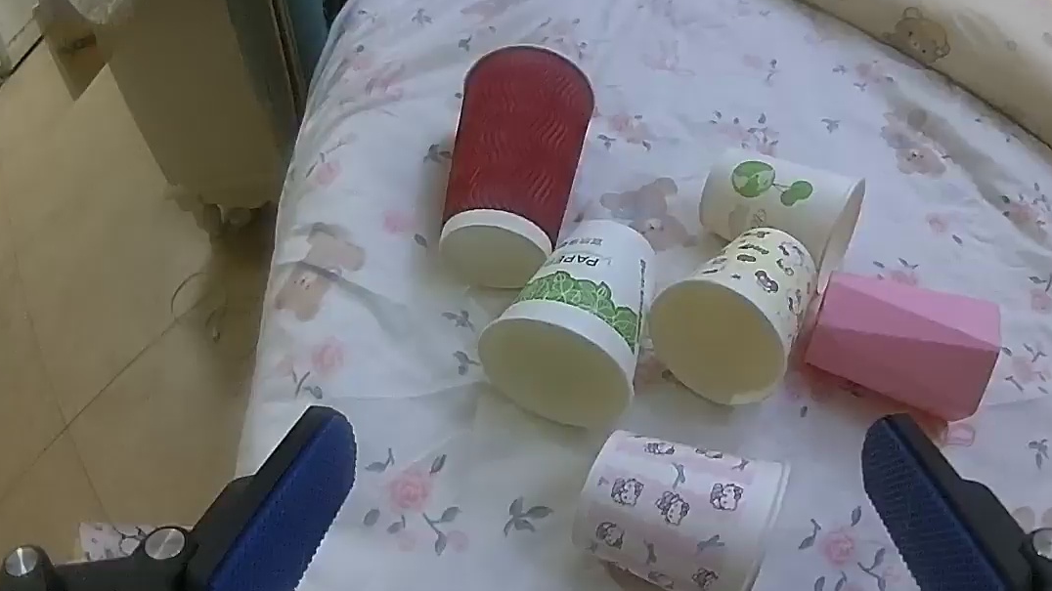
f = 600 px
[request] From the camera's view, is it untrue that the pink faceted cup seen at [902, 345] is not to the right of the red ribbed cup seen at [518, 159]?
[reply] yes
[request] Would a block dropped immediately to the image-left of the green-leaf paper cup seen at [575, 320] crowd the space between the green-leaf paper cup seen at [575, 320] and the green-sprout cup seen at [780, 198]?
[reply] no
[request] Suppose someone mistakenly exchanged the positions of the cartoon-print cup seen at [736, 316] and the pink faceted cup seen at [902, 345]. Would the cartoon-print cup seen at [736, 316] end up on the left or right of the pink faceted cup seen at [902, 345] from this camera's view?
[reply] right
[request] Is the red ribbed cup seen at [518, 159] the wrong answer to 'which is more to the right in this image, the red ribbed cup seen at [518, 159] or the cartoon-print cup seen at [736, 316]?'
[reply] yes
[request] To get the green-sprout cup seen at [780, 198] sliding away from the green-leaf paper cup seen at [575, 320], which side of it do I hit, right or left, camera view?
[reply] left
